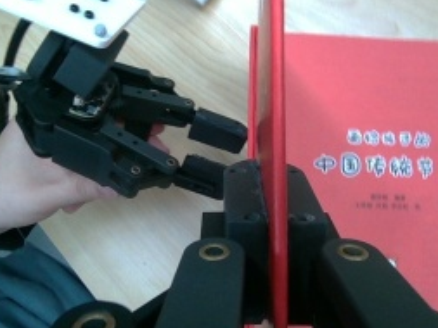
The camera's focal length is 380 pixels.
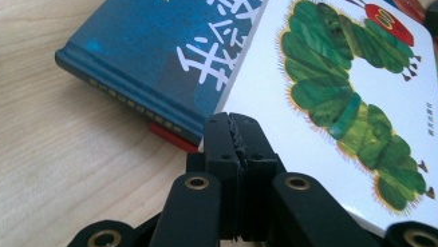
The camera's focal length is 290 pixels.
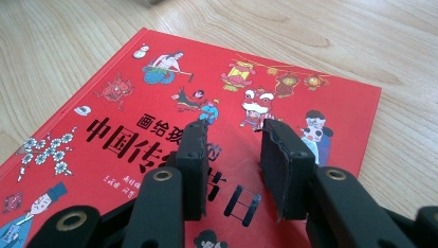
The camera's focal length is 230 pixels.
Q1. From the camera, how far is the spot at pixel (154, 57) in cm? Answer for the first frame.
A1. 36.7

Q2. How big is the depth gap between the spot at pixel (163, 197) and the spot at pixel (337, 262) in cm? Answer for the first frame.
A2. 28.0

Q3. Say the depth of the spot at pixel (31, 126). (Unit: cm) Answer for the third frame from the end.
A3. 21.4

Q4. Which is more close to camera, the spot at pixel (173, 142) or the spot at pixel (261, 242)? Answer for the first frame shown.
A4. spot at pixel (261, 242)

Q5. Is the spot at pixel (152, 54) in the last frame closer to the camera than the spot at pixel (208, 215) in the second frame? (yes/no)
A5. No

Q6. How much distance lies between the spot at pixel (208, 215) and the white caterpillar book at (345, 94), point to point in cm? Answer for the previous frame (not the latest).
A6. 12.3

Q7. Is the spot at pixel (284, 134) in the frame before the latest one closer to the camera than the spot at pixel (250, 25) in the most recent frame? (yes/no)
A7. Yes

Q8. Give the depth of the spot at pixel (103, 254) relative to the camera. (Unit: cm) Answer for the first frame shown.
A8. 36.5

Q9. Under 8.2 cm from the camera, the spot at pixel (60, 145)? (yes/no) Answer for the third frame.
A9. No

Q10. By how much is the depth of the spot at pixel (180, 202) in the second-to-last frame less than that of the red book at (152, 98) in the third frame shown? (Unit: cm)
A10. 7.9

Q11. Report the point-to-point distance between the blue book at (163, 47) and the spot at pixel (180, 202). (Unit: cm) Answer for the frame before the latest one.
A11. 10.0

